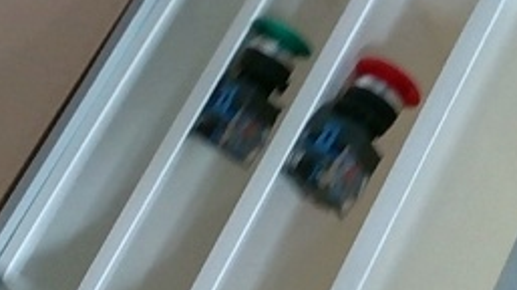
### Where the green-capped button @ x=250, y=81 is the reference, is the red-capped button @ x=355, y=125 right or left of it in the photo?
A) left
B) right
B)

### Is the width of the green-capped button @ x=250, y=81 shorter than 13 millimetres?
A) No
B) Yes
A)

### Within the camera frame, is the green-capped button @ x=250, y=81 situated up or down from the red-capped button @ x=355, y=125?
A) down
B) up
B)

